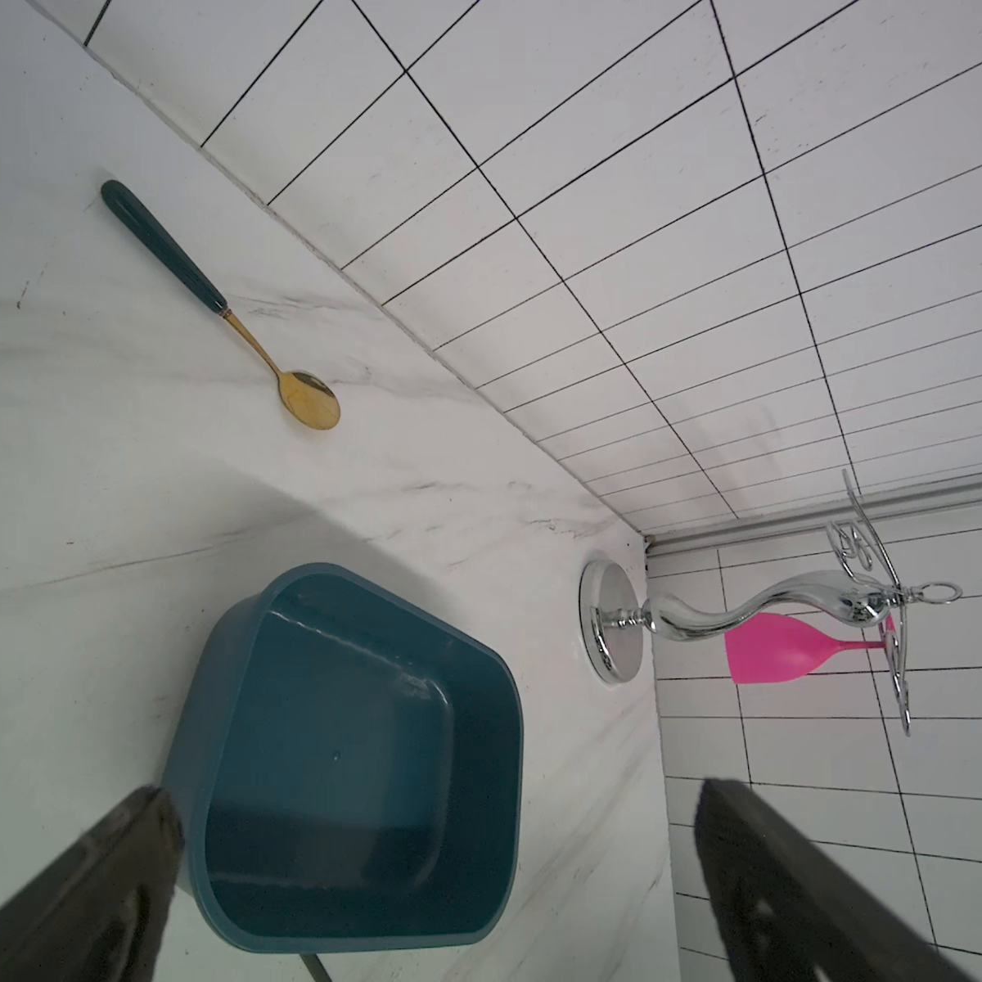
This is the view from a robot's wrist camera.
sideways offset of the spoon @ x=309, y=400 from fingertips	left: 0.080 metres
fingertip plane to the spoon @ x=309, y=400	0.327 metres
fingertips → the green handle @ x=124, y=206	0.353 metres
